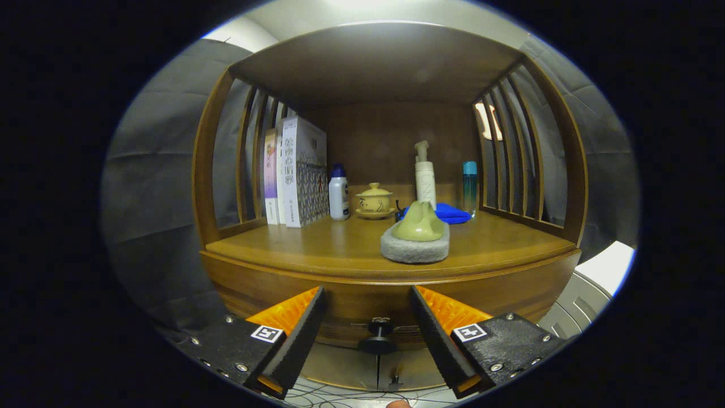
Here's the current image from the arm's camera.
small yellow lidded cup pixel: (374, 198)
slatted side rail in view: yes
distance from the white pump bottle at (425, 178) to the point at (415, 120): 8.5 inches
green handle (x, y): (419, 224)
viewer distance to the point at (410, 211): 8.1 inches
